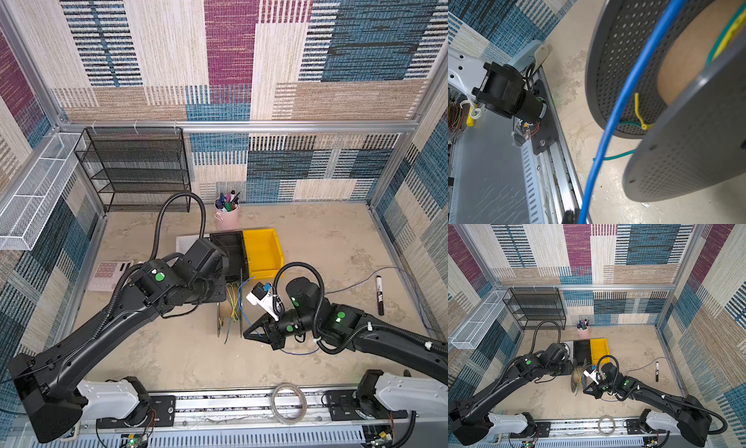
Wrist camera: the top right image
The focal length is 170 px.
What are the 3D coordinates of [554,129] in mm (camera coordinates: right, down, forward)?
(-94, 37, 359)

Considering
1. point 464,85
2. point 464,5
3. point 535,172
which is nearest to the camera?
point 464,85

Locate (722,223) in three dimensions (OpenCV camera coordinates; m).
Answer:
(0.121, 0.103, 0.181)

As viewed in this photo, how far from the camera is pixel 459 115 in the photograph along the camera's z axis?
64.5 centimetres

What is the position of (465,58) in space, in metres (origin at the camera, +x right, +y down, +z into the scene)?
(-0.222, -0.084, 0.266)

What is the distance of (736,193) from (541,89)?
1.326ft

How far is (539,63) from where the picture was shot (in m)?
0.50

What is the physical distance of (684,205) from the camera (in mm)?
201

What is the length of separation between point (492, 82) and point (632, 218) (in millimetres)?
302

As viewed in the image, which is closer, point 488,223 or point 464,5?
point 488,223

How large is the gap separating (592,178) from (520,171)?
0.38 metres

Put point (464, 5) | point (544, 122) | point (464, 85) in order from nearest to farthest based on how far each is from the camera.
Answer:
point (464, 85)
point (544, 122)
point (464, 5)

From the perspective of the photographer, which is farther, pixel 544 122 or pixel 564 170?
pixel 544 122

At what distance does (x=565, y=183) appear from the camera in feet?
0.97

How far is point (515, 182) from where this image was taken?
36.7 centimetres

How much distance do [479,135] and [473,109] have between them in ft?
0.41

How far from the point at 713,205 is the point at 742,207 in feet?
0.07

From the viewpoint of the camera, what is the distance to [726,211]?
0.18 meters

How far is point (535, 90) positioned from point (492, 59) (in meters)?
0.29

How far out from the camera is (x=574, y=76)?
0.40 m

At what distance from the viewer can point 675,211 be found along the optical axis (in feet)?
0.67

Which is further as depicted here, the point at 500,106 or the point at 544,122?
the point at 544,122

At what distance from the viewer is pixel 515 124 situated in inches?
17.80
